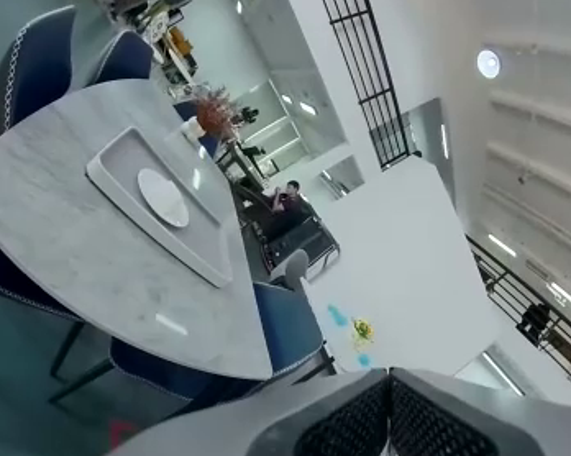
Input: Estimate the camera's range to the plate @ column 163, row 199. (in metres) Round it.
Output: 0.6m
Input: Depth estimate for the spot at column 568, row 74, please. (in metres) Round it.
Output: 2.0m
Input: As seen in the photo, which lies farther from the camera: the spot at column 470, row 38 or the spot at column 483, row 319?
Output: the spot at column 470, row 38
